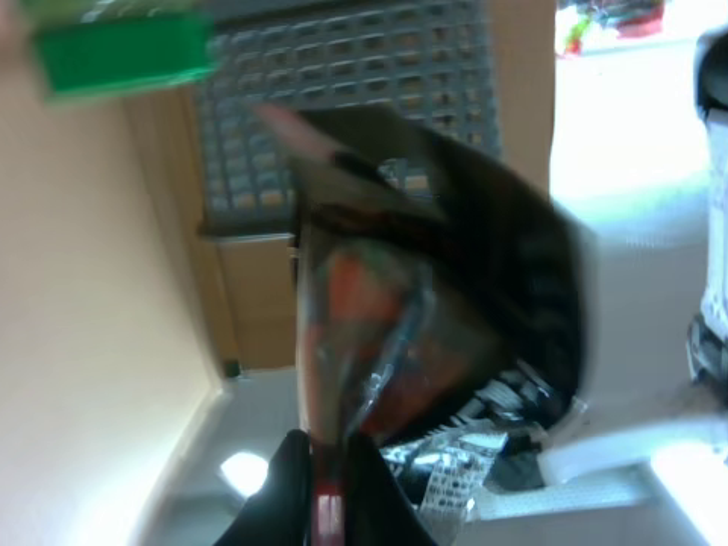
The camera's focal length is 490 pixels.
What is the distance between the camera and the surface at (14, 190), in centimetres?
60.6
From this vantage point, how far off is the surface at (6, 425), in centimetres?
55.8
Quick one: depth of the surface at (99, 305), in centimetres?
76.9
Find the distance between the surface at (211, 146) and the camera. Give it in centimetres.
59.4
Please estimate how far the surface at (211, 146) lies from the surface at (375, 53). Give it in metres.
0.224
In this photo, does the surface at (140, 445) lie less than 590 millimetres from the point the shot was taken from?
no
